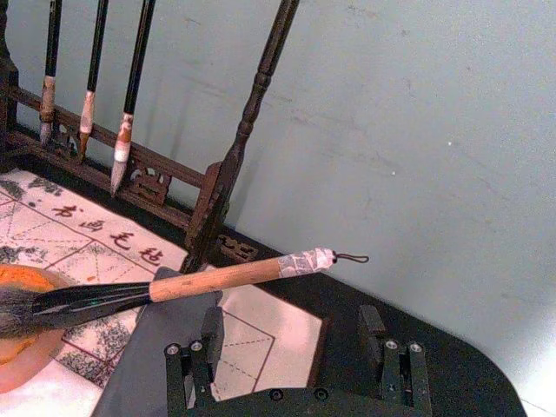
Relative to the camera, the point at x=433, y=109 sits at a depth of 14 in.
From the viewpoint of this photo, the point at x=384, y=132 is 15 in away.
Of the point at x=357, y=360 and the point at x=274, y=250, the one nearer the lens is the point at x=357, y=360.
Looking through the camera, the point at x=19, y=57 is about 19 in away.
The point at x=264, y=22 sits 14 in from the camera.
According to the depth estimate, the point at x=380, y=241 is 16 in from the camera.
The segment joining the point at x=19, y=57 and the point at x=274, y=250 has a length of 17 in.
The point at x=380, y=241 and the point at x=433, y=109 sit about 6 in from each other.
